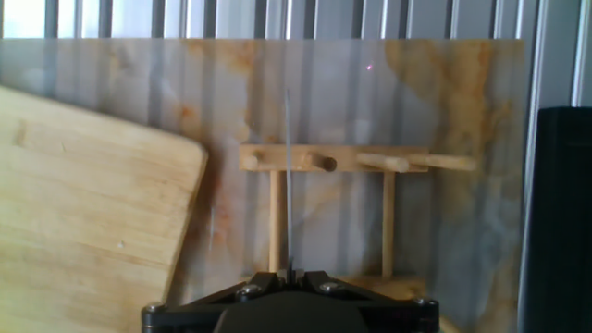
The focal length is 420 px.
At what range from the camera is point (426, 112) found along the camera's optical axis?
0.356 meters

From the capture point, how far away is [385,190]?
1.159 ft

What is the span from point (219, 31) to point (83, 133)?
0.129m

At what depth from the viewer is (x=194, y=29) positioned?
334 mm

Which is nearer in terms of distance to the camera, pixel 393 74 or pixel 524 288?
pixel 393 74

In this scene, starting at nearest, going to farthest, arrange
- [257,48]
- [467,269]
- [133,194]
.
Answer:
1. [133,194]
2. [257,48]
3. [467,269]

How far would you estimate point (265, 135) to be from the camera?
1.125 ft

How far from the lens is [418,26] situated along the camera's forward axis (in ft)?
1.158

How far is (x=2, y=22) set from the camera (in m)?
0.318

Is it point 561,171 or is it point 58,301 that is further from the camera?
point 561,171

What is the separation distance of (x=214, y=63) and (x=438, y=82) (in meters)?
0.188

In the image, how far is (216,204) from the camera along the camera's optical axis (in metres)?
0.342

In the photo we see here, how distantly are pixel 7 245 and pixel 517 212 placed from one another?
414 mm

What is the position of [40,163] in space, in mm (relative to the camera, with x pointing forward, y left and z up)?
(309, 190, 0)

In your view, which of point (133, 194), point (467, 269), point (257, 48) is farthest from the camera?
point (467, 269)

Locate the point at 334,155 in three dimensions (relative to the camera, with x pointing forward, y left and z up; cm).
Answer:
(34.1, -2.9, 0.6)

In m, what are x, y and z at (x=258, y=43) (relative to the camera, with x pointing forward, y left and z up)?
(0.338, 0.033, 0.096)

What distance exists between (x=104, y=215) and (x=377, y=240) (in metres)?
0.220

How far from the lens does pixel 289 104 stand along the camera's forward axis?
344mm

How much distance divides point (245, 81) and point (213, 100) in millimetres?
30

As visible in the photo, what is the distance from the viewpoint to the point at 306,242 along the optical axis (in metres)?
0.352

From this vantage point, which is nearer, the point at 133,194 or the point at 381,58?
the point at 133,194

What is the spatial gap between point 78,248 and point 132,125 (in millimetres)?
101
